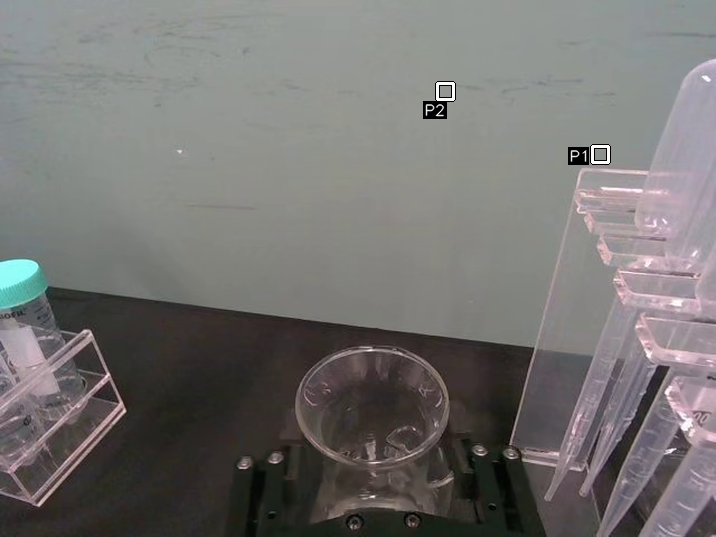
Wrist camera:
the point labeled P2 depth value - 52.0 cm
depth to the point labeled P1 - 51.8 cm
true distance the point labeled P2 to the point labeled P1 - 19.8 cm
